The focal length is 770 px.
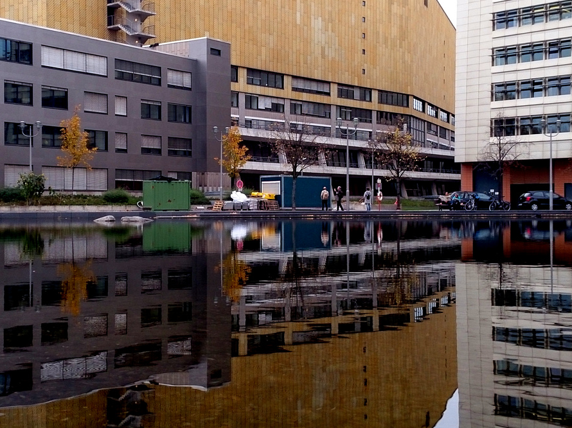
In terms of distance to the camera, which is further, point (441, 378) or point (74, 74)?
point (74, 74)

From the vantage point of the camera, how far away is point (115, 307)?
33.9 feet

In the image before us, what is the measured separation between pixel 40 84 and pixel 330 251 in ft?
163

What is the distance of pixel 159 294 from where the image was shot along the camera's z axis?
459 inches

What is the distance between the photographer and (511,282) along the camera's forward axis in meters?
13.5

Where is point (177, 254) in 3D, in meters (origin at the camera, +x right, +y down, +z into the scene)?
(-2.78, 1.04, 19.81)

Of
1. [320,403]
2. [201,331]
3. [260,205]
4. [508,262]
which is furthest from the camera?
[260,205]

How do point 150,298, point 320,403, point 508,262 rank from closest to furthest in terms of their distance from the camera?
point 320,403 < point 150,298 < point 508,262

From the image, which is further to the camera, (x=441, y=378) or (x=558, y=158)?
(x=558, y=158)

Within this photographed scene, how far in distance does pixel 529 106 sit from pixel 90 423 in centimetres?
7139

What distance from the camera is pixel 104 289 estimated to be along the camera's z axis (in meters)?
12.3

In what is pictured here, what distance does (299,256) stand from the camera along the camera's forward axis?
64.7ft

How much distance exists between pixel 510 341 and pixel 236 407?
3.71 m

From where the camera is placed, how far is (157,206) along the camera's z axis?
5858cm

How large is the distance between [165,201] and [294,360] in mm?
52813

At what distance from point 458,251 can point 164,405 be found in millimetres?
17012

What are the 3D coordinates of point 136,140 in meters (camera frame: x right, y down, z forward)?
(-14.23, -6.97, 72.91)

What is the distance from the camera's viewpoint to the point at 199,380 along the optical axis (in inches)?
244

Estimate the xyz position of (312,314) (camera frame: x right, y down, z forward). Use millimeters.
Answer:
(337, 1283, 9907)

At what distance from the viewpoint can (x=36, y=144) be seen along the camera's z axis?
210 feet

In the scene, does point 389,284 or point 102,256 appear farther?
point 102,256

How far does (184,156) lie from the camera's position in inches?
3069

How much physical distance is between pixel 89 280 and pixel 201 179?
65.6m
